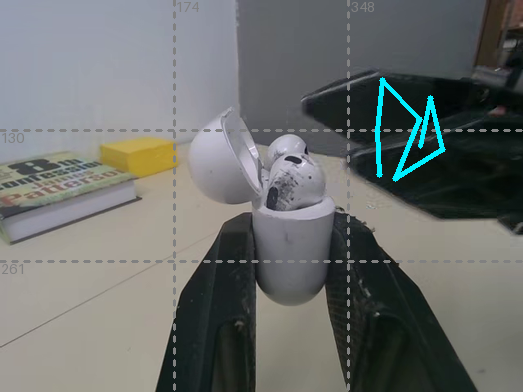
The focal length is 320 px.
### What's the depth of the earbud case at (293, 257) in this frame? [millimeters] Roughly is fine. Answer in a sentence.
The depth is 74 mm.

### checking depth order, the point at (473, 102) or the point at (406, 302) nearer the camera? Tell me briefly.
Going with the point at (406, 302).

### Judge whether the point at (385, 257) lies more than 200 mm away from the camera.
Nope.

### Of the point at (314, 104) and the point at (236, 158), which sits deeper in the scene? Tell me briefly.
Probably the point at (314, 104).

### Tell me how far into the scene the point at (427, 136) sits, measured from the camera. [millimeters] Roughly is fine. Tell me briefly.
Approximately 75 mm.

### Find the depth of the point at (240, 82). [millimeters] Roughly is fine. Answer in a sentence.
I'd say 851 mm.

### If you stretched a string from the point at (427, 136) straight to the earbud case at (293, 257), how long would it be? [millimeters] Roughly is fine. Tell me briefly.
Roughly 42 mm.

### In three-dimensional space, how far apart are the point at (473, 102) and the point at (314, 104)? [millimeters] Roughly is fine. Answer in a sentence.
That's roughly 53 mm.

